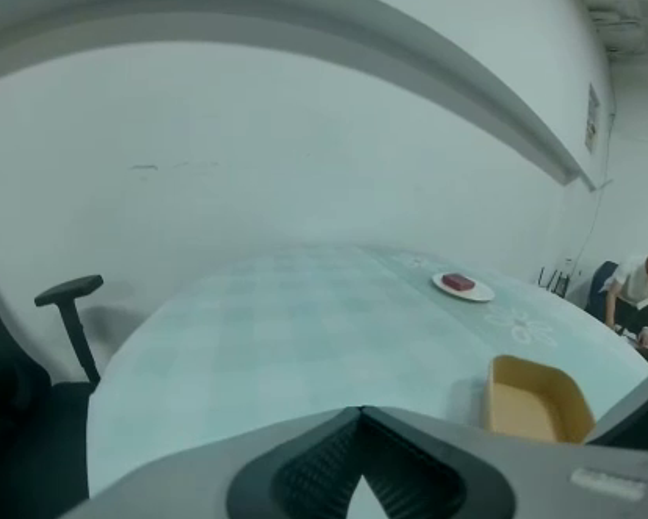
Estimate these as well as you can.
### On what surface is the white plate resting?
A table with a pale green patterned covering

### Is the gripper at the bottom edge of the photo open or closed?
It appears closed

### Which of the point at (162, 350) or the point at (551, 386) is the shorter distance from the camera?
point at (551, 386)

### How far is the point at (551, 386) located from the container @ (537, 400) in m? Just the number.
0.025

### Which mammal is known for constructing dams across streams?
The beaver

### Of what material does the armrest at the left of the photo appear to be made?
The armrest appears to be made of black plastic.

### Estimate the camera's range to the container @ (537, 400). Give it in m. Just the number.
0.175

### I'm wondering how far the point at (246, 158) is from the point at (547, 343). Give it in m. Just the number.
0.882

